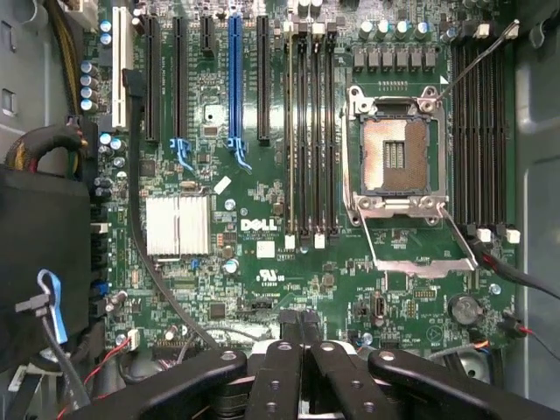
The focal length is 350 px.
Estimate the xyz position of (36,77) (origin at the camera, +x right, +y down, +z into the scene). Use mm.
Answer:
(-156, -88, 219)

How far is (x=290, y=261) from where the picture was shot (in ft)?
0.84

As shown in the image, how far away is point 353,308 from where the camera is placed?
255 mm

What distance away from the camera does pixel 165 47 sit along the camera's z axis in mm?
256

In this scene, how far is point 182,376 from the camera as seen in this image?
8.8 cm

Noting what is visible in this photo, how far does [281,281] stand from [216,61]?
171 millimetres

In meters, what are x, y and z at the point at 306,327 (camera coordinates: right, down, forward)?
(0.011, 0.045, 0.136)

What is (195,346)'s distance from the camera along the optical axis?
25.1 centimetres

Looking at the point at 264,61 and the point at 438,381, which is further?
the point at 264,61

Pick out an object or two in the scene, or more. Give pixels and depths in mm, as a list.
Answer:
- open processor socket (395,156): 254 mm
- motherboard (263,192): 256 mm

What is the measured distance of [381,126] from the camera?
0.831 ft

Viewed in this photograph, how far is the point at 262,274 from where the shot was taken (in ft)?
0.84

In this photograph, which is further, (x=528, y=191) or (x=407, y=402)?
(x=528, y=191)

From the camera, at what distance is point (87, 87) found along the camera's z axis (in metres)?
0.25

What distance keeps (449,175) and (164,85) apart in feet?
0.73

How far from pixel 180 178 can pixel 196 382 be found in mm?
190

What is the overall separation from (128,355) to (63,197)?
0.422ft
